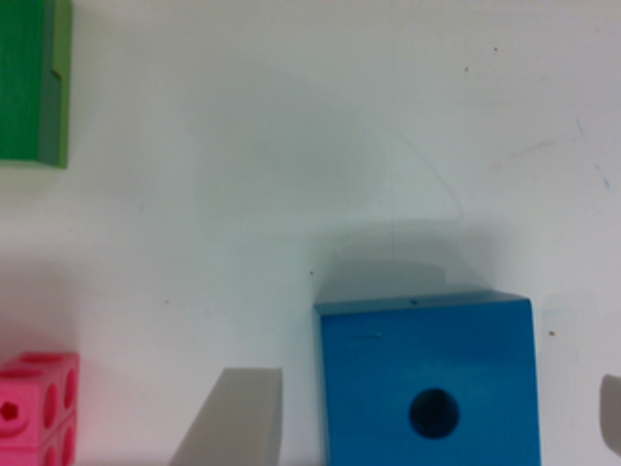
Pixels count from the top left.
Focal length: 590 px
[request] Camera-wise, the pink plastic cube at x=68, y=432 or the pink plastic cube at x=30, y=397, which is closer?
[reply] the pink plastic cube at x=30, y=397
